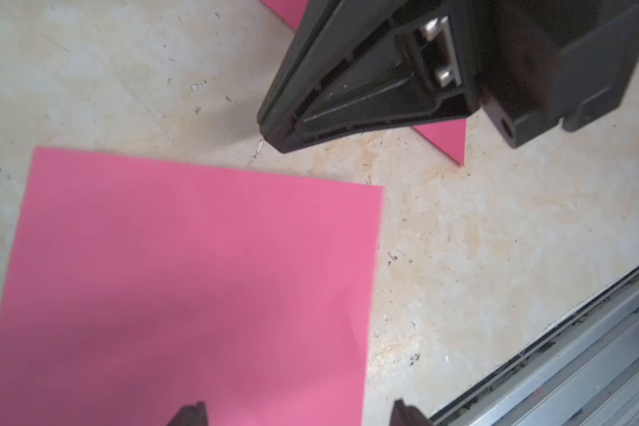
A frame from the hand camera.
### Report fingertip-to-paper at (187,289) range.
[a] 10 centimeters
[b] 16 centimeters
[a] 10 centimeters

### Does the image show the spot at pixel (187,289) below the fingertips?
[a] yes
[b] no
[b] no

